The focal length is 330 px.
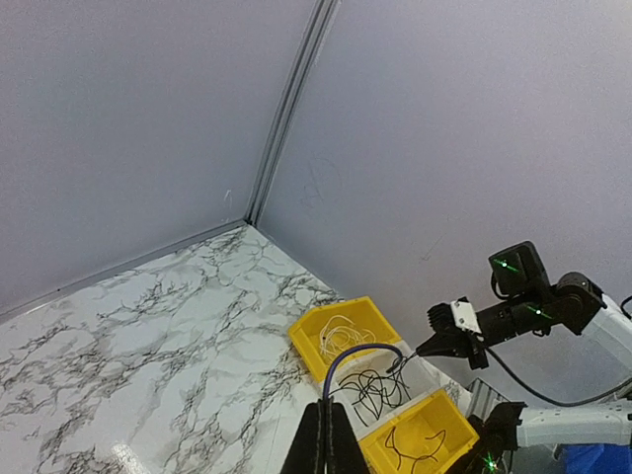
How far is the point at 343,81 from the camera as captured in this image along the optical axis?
26.28 inches

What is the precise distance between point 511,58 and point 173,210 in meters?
0.736

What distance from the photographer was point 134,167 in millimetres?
522

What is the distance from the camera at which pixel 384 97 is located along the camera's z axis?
0.631 metres

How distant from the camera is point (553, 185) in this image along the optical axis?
0.499 metres

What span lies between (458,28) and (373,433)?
28.29 inches

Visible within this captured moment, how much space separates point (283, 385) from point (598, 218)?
2.105ft

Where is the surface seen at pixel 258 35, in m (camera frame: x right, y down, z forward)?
(-0.125, -0.409, 0.559)

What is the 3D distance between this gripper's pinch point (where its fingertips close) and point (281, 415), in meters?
0.455

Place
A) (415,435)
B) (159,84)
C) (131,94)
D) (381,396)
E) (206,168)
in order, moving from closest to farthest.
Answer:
1. (131,94)
2. (159,84)
3. (415,435)
4. (381,396)
5. (206,168)

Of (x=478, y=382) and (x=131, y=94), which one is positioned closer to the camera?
(x=131, y=94)

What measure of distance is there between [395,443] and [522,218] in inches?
18.45

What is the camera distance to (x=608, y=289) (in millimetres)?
477

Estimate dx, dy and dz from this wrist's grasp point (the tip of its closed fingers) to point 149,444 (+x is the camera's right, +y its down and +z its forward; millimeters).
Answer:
(-243, 229, 274)

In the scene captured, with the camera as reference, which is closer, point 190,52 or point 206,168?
point 190,52

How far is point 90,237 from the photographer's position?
0.513 metres

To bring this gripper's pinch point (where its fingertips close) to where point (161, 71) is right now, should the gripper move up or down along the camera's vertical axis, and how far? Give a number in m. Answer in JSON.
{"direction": "up", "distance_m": 0.334}

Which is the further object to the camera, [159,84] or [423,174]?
[423,174]

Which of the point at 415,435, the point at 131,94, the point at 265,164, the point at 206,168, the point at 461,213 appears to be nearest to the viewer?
the point at 131,94

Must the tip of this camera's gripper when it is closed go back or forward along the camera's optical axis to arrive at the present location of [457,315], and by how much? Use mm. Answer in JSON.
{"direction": "forward", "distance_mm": 301}

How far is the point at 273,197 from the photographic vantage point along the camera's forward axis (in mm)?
880

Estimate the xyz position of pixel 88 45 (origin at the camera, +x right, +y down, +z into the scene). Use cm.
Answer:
(-32.3, -27.3, 32.6)

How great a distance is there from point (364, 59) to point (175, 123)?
0.404 meters

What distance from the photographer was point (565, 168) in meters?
0.478

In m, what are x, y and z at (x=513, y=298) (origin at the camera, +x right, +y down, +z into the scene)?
(0.274, 0.078, 0.419)

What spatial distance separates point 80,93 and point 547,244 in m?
0.824

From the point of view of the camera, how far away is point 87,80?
35.7 cm
